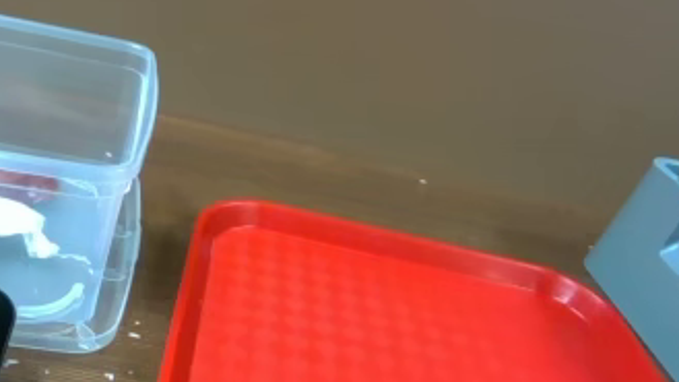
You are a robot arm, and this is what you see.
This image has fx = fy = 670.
Q: Distance, the spot at x=277, y=174 to the spot at x=374, y=325?
Options: 638 millimetres | 185 millimetres | 344 millimetres
A: 185 millimetres
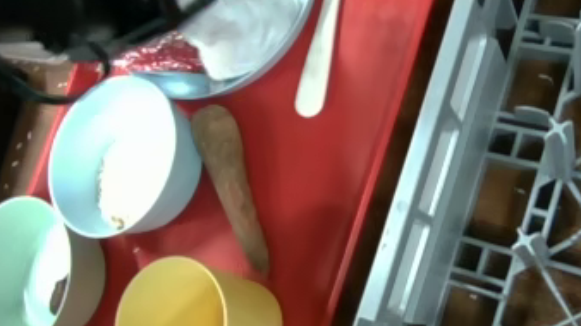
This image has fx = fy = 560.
Q: Distance, the spot at x=401, y=129 to the spot at x=415, y=59?
Options: 46 millimetres | 77 millimetres
A: 46 millimetres
